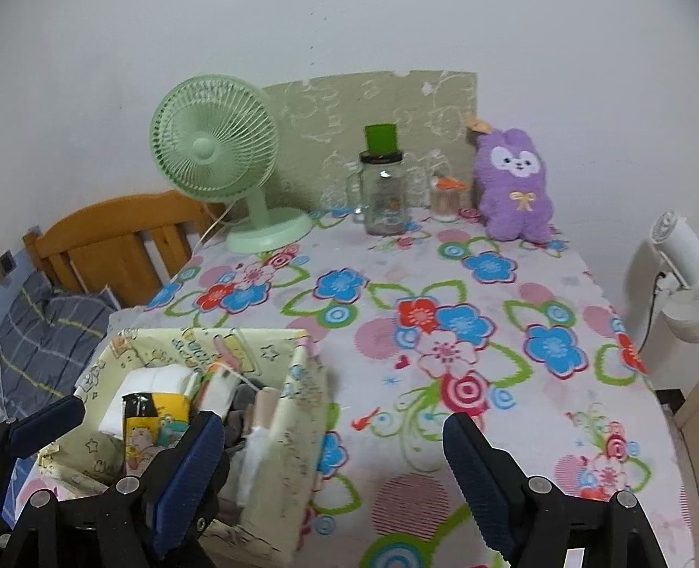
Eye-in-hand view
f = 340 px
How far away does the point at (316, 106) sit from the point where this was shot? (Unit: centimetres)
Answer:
59.4 centimetres
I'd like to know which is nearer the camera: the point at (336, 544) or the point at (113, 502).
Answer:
The point at (113, 502)
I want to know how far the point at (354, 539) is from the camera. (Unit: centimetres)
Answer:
18.7 centimetres
